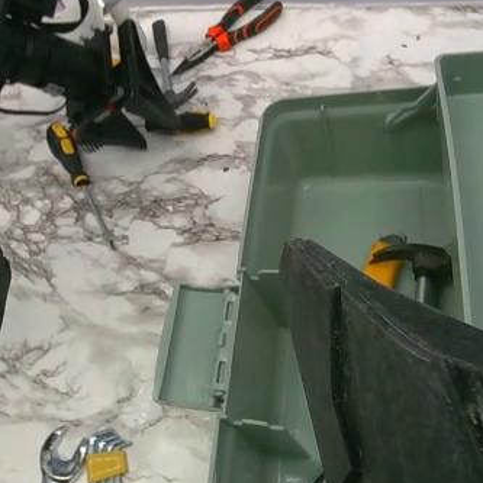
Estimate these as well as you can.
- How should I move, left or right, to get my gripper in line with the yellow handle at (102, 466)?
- Left.
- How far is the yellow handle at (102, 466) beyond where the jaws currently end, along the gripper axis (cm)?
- About 3.9cm.
